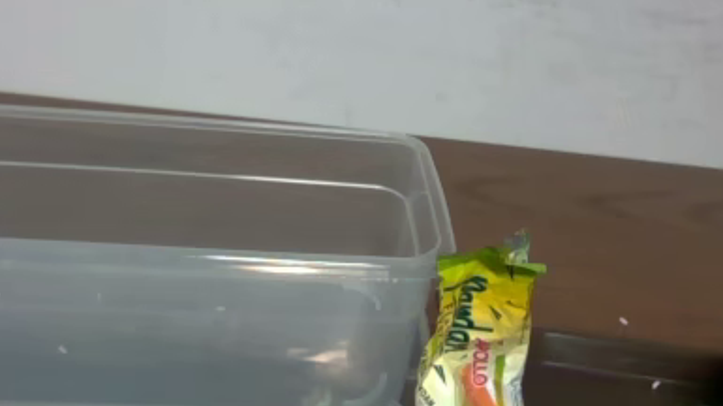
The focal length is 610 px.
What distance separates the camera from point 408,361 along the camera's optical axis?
0.948 feet

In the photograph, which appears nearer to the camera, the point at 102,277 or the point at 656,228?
the point at 102,277

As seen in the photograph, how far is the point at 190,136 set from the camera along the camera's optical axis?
0.36m

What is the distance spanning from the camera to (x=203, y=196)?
374mm

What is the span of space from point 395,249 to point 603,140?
335 millimetres

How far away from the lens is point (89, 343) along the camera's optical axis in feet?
0.91

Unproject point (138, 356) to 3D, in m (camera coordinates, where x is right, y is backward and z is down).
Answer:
(-0.103, -0.282, 0.071)

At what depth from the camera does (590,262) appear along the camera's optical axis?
0.44 meters

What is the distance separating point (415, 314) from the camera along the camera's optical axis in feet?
0.88

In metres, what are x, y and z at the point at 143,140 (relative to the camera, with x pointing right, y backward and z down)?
(-0.125, -0.357, -0.036)

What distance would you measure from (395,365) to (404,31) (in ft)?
1.22

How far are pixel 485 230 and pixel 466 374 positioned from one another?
0.724 ft

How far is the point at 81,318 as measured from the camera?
270 millimetres

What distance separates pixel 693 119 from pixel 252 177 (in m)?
0.45

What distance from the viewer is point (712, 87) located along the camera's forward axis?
567 mm

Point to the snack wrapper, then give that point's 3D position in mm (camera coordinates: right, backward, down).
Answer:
(479, 367), at (52, -261, 71)

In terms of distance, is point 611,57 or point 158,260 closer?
point 158,260

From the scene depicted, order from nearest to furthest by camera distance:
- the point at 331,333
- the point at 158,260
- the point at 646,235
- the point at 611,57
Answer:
1. the point at 158,260
2. the point at 331,333
3. the point at 646,235
4. the point at 611,57
